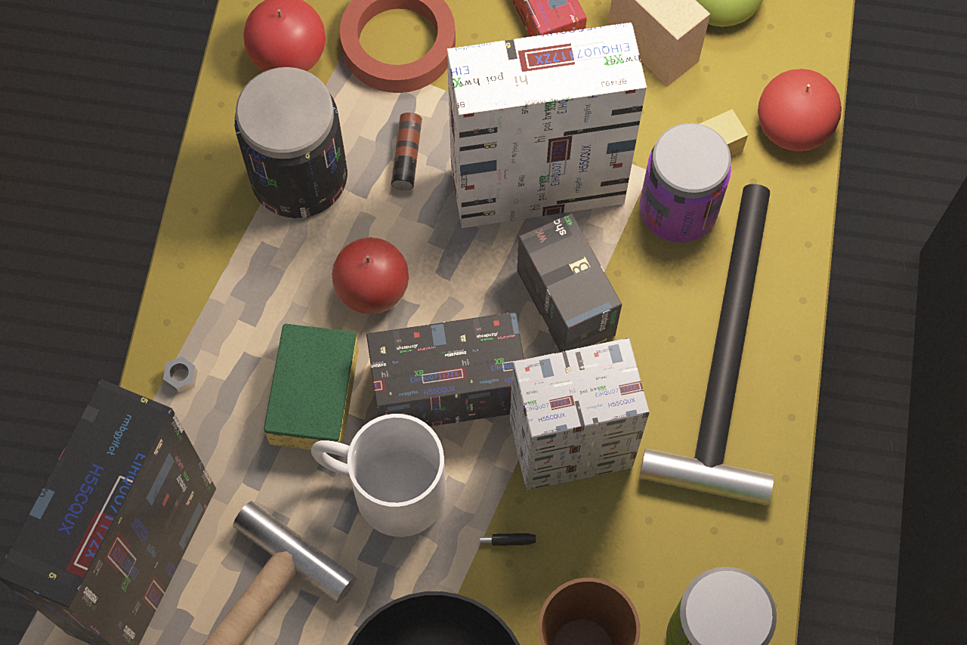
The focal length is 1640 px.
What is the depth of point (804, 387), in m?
1.433
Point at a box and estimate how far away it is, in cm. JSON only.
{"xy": [111, 520], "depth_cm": 116.4}
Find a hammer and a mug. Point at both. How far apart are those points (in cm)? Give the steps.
Hammer: pixel (277, 573), depth ≈ 134.6 cm
Mug: pixel (392, 473), depth ≈ 139.9 cm
Gap in the image plane ≈ 12.0 cm
Depth gap = 139.9 - 134.6 = 5.3 cm
Straight-line distance = √(gap in the image plane² + depth gap²) = √(12.0² + 5.3²) = 13.1 cm
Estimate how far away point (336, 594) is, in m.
1.341
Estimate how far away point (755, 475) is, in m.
1.378
